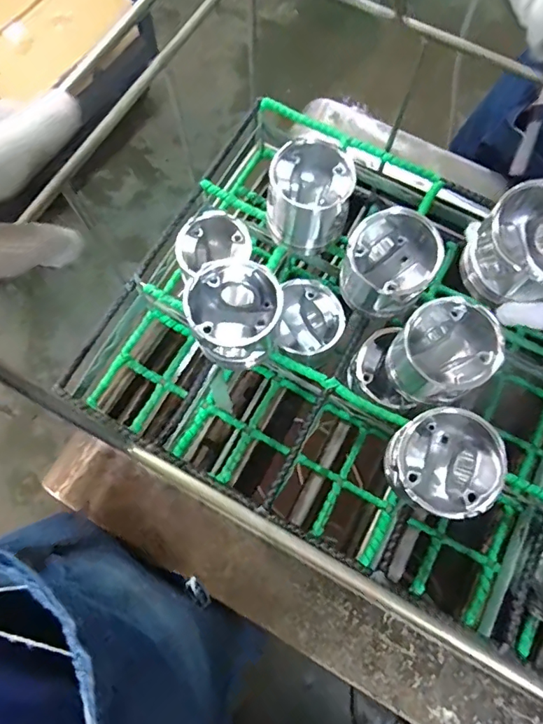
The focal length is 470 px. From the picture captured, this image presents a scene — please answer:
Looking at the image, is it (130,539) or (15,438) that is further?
(15,438)

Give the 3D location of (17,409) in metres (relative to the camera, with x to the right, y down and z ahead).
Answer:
(-0.688, 0.128, 1.276)

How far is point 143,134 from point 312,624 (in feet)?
5.019

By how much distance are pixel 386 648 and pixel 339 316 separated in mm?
365

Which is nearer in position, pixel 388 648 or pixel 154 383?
pixel 388 648

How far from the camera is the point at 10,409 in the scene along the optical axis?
127.6 cm

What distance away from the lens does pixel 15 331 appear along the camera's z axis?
4.217 feet

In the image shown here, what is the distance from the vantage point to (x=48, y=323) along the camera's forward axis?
1.351 m

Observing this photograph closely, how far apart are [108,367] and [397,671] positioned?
1.595ft

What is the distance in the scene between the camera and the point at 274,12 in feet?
5.382

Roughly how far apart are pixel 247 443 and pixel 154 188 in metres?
1.200

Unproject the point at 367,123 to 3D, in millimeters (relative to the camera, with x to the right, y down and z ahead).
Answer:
(148, -366, 724)

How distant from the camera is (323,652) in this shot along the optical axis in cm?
50.1

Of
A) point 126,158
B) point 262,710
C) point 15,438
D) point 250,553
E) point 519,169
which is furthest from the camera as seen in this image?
point 126,158

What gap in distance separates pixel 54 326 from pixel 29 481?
431 millimetres

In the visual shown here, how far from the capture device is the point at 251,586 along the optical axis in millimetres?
520

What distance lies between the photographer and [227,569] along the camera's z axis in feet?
1.712

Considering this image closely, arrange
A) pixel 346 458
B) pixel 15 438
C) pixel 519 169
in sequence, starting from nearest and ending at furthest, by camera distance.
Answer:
1. pixel 519 169
2. pixel 346 458
3. pixel 15 438

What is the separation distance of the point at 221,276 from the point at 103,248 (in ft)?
3.825

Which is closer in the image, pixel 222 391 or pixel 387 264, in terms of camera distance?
pixel 387 264

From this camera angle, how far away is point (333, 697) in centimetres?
115.2

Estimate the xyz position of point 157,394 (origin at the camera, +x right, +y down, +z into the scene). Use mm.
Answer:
(-148, 42, 616)

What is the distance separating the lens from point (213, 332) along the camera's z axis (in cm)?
45.9
